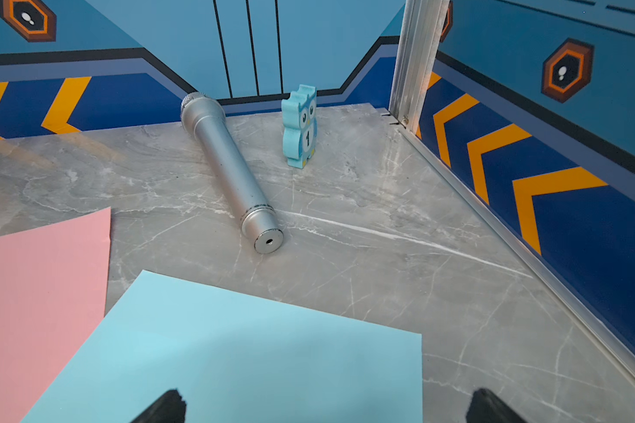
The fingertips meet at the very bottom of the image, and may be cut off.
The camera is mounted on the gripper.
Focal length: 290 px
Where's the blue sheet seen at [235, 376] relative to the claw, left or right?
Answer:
I'm going with left.
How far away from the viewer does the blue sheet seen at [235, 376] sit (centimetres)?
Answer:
The camera is 17.6 cm from the blue sheet seen at [235, 376].
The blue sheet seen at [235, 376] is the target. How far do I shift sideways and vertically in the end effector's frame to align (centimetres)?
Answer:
The sideways and vertical offset from the gripper's axis to the blue sheet seen at [235, 376] is 5.7 cm left and 6.0 cm down.
